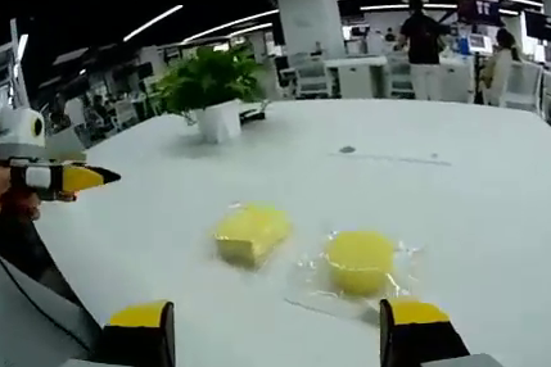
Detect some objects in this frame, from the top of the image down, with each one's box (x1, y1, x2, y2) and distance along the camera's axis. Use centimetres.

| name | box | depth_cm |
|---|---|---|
| green potted plant | [159, 46, 263, 142] | 74.4 |
| white office chair | [387, 54, 415, 99] | 281.4 |
| white office chair | [295, 62, 333, 99] | 335.6 |
| white office chair | [438, 64, 474, 104] | 239.7 |
| white office chair | [411, 64, 442, 100] | 238.6 |
| white office chair | [114, 100, 139, 130] | 526.4 |
| yellow square sponge | [214, 204, 290, 267] | 36.2 |
| yellow square sponge | [326, 231, 393, 296] | 27.9 |

